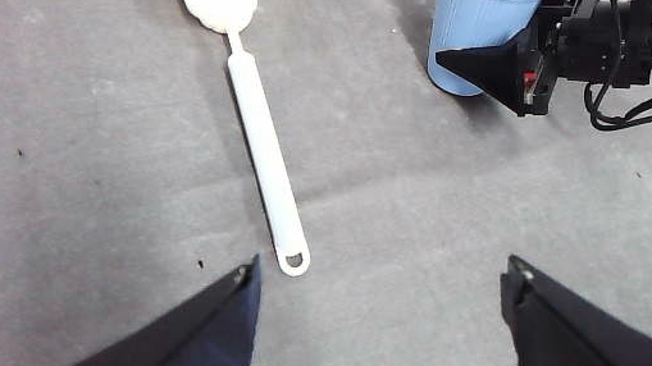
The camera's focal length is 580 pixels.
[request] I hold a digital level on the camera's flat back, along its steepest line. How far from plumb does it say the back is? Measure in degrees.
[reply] 56
